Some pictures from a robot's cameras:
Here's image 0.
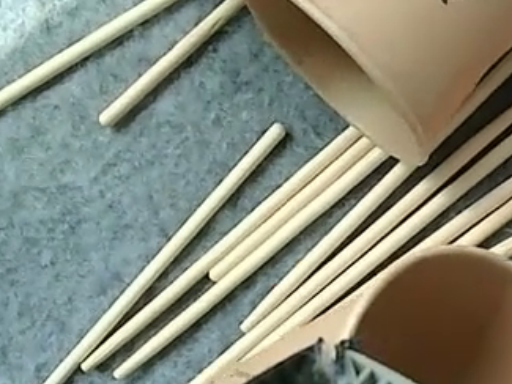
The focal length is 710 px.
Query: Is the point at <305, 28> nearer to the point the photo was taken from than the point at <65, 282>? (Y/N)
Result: Y.
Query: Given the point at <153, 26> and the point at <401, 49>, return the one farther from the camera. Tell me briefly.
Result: Looks like the point at <153, 26>.
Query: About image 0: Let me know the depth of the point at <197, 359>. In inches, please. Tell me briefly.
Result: That's 10.3 inches.
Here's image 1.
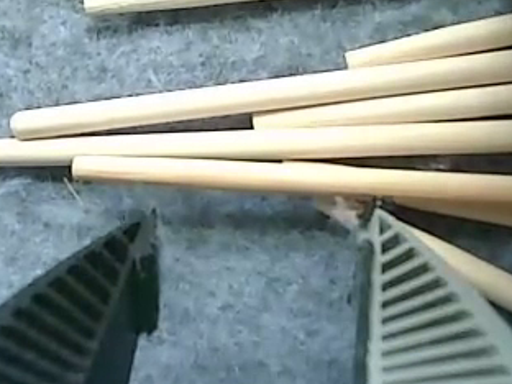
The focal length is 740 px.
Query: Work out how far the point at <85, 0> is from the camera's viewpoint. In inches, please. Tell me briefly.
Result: 5.7 inches, roughly.
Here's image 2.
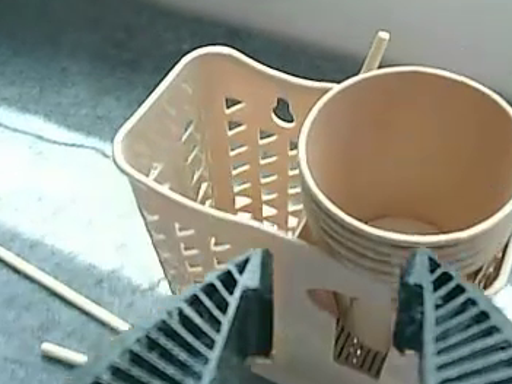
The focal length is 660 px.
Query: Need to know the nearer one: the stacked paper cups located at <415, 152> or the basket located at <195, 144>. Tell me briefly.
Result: That's the stacked paper cups.
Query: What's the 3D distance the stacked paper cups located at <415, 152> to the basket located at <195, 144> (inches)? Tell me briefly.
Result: My estimate is 4.0 inches.
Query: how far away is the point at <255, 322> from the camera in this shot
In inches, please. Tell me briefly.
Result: About 4.8 inches from the camera.
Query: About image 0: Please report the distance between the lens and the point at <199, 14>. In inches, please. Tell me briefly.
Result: 10.6 inches or so.
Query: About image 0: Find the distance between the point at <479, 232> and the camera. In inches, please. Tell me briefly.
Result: I'd estimate 9.0 inches.
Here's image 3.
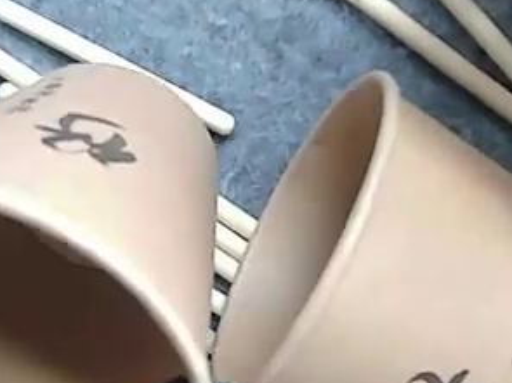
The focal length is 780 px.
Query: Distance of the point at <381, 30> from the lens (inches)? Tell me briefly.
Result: Roughly 7.9 inches.
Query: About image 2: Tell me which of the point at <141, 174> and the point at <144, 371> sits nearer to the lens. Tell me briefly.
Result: the point at <144, 371>
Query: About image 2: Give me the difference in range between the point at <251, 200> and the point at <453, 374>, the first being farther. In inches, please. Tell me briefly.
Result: Roughly 10.1 inches.
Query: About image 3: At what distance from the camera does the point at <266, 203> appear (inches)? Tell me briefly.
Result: Estimated at 8.0 inches.
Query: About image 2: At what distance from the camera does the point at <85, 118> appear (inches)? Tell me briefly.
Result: The depth is 18.4 inches.
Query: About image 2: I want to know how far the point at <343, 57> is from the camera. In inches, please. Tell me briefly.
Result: I'd say 19.6 inches.
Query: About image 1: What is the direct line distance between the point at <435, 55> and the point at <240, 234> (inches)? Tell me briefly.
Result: I get 1.9 inches.
